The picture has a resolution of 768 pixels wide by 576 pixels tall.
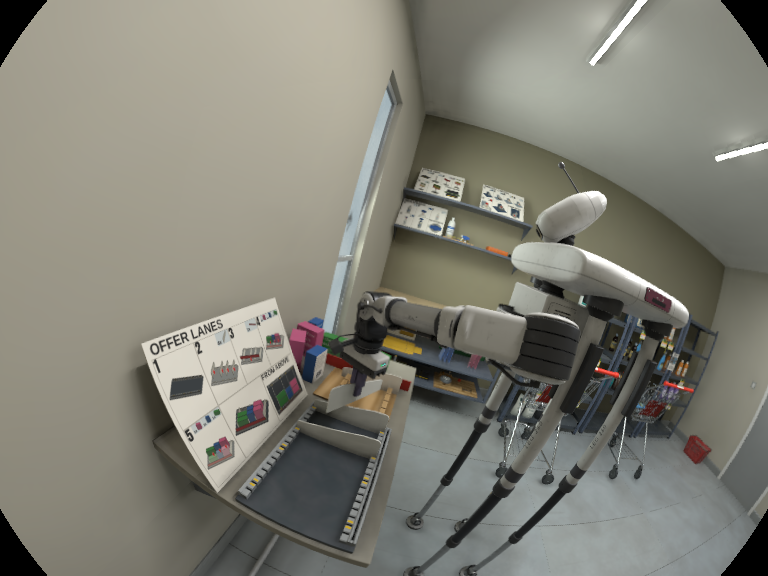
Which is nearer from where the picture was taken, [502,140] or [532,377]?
[532,377]

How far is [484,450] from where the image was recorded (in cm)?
174.0

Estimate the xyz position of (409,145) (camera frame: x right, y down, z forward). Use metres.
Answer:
(0.217, -1.212, 2.044)

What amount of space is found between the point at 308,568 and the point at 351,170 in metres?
1.77

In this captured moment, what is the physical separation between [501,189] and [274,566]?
315.0 cm

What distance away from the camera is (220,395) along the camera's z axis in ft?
1.40

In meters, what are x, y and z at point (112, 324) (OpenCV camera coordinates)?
(-0.432, 0.058, 0.264)

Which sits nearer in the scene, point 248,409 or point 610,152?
point 248,409

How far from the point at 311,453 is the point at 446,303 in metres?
2.21

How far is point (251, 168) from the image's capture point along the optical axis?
0.51 m

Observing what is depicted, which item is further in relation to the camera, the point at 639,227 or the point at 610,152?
the point at 639,227

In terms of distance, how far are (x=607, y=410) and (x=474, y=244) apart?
9.325 ft

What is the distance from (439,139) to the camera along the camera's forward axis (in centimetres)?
232.9

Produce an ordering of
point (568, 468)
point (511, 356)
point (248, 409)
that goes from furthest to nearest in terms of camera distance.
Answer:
point (568, 468) → point (248, 409) → point (511, 356)

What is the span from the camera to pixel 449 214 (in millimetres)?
2430

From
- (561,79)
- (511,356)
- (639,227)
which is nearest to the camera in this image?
(511,356)

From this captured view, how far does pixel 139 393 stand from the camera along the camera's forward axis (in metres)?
0.33

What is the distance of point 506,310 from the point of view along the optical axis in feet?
1.98

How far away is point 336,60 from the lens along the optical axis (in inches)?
24.16

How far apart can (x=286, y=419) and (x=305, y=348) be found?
36.1 centimetres

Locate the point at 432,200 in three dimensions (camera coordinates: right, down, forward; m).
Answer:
(0.459, -0.828, 2.407)

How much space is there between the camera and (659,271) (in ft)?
6.49

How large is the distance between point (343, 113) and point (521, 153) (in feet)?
7.12
